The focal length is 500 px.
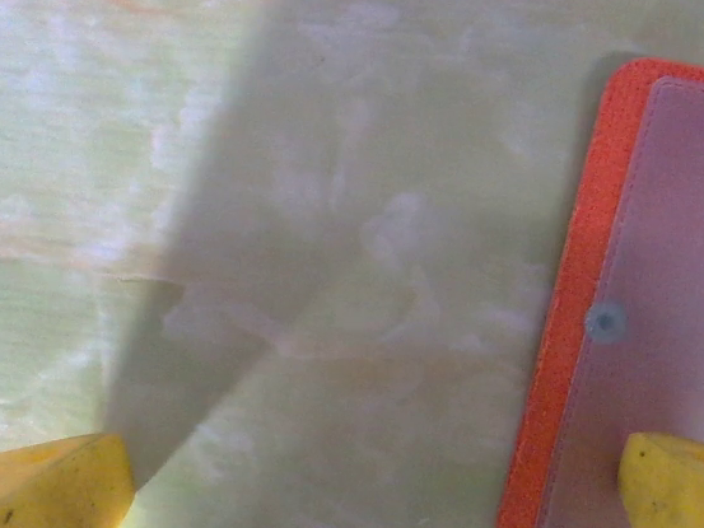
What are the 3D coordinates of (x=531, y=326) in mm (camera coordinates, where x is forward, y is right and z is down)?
(97, 35, 12)

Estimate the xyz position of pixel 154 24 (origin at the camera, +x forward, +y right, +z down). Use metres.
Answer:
(0.097, -0.038, -0.046)

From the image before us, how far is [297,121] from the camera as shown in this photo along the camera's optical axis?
97 millimetres

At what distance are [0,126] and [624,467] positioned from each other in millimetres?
135

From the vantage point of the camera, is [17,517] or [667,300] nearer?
[17,517]

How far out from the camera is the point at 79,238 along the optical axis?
9.5 cm

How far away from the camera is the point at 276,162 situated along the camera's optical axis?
9.7cm

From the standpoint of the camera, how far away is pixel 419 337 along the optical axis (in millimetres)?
96

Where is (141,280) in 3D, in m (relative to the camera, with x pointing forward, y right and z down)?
(0.095, -0.040, 0.003)

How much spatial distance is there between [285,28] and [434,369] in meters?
0.072

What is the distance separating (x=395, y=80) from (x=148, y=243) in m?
0.057

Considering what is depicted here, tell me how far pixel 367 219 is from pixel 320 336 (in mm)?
24

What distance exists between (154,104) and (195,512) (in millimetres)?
78

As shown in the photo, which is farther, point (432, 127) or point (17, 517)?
point (432, 127)

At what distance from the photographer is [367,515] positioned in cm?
9.5

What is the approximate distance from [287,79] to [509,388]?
0.074 m

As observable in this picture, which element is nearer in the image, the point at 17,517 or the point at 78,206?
the point at 17,517

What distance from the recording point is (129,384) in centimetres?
9.4

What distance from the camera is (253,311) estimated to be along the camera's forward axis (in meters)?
0.096

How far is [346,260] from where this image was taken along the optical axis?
0.097 metres

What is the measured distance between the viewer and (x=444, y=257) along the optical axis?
0.097 m
